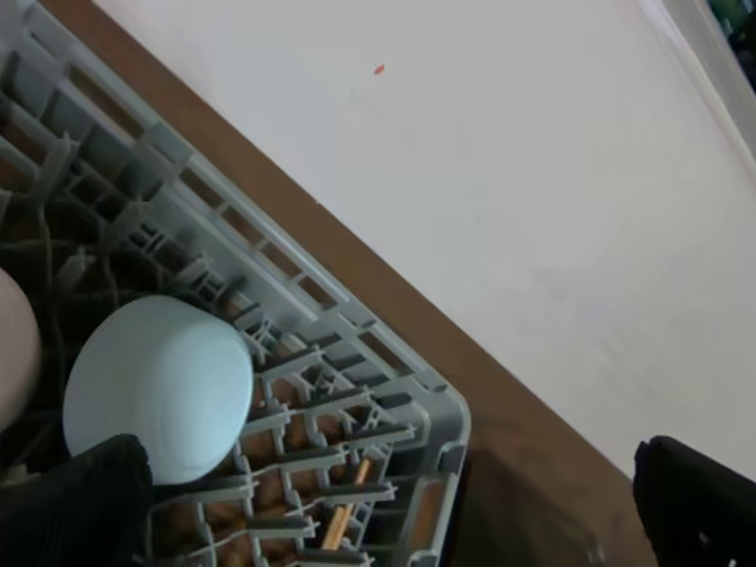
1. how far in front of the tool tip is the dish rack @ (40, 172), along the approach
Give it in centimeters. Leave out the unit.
26.9
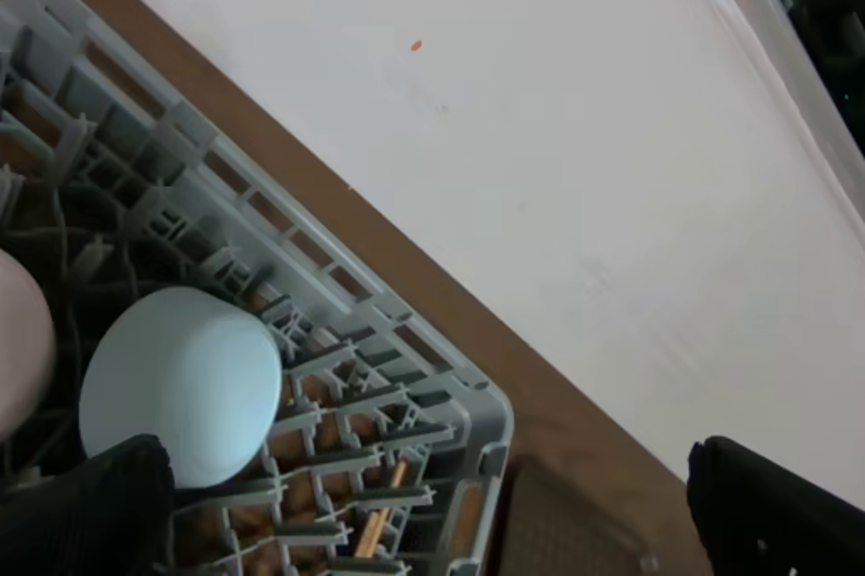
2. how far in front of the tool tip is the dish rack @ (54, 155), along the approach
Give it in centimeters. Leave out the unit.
27.0
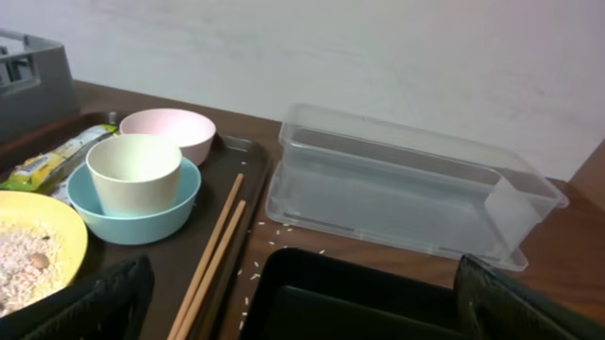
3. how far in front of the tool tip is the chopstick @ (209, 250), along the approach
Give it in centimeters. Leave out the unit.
16.8
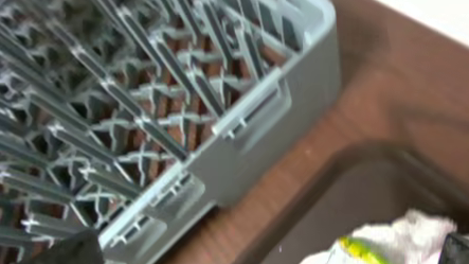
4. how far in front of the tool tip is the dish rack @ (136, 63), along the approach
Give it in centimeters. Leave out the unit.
31.2
